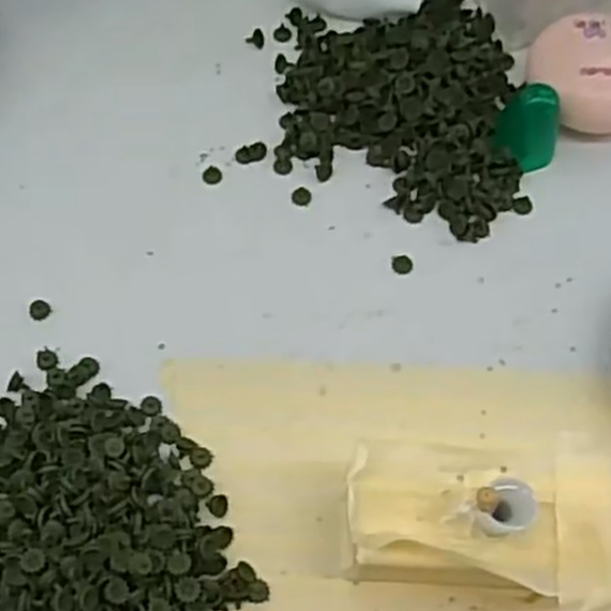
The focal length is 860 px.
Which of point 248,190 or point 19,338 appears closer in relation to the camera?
point 19,338

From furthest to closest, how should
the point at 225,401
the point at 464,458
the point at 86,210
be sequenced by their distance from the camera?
the point at 86,210 → the point at 225,401 → the point at 464,458

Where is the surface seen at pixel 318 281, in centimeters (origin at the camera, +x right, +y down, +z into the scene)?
(0.5, -0.8, 30.5)

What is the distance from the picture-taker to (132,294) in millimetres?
300

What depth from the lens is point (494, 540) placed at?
23.6 centimetres

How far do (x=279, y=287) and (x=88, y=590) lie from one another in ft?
0.396

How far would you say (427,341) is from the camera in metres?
0.295

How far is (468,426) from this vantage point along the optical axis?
28.3 centimetres

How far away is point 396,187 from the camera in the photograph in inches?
12.50

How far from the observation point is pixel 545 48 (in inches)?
12.77

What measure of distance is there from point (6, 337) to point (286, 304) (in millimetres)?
97

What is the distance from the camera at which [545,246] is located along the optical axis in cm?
31.2

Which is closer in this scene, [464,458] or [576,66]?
[464,458]

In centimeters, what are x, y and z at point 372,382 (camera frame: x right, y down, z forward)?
(2.2, 2.6, 28.8)

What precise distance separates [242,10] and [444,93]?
3.60 inches

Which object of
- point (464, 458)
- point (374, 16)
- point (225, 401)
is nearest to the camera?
point (464, 458)

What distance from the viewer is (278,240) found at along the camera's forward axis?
1.023ft

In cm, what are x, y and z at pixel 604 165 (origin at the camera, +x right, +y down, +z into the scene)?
(11.1, -5.2, 32.8)

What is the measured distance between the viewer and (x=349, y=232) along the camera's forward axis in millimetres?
313

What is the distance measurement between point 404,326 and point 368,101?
0.287ft

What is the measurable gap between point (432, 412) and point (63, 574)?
127 millimetres

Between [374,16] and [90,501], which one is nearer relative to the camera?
[90,501]

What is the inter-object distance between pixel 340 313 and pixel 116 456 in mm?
91
